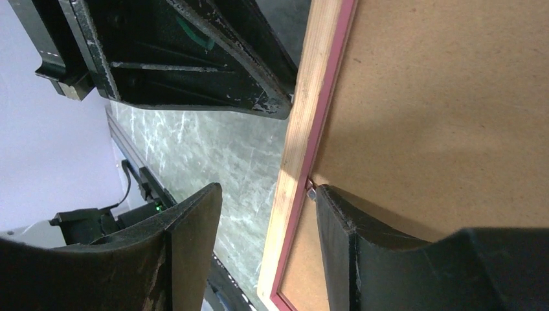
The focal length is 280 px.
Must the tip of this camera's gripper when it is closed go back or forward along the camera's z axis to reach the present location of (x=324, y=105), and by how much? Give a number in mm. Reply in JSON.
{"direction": "back", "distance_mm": 19}

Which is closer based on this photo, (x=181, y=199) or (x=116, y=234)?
(x=116, y=234)

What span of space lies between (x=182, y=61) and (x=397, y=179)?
0.104 metres

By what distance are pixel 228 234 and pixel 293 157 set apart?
179 mm

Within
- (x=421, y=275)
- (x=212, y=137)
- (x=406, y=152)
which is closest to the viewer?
(x=421, y=275)

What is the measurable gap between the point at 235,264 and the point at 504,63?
29.3cm

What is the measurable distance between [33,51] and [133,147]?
0.692 feet

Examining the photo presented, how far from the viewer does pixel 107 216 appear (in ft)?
1.245

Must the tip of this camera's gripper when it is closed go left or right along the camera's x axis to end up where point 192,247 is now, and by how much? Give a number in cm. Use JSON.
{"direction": "left", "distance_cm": 2.5}

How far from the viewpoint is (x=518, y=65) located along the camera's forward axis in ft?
0.262

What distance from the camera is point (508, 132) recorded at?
0.086m

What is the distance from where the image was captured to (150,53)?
0.384 feet

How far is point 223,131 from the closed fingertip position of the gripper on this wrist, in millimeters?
108

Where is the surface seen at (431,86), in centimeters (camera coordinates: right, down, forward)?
(5.4, -2.4, 9.8)

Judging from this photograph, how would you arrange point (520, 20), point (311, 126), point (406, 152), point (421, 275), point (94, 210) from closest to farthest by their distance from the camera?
point (421, 275), point (520, 20), point (406, 152), point (311, 126), point (94, 210)

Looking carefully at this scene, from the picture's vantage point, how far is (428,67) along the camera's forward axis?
0.097 metres

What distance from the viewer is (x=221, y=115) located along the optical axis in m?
0.235

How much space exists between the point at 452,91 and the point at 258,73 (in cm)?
7.4

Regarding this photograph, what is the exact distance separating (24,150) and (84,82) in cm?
56.1

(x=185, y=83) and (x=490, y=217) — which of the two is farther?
(x=185, y=83)

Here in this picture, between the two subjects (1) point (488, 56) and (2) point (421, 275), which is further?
(1) point (488, 56)

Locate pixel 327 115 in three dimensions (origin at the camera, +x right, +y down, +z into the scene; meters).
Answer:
(0.023, -0.019, 0.136)

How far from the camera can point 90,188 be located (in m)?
0.648

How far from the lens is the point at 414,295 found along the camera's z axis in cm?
4.8

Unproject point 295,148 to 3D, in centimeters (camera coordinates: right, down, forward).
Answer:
(0.8, -0.3, 14.6)

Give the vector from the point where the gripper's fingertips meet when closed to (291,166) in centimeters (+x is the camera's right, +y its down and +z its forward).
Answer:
(1.2, -1.2, 0.3)

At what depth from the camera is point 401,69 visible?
0.342 feet
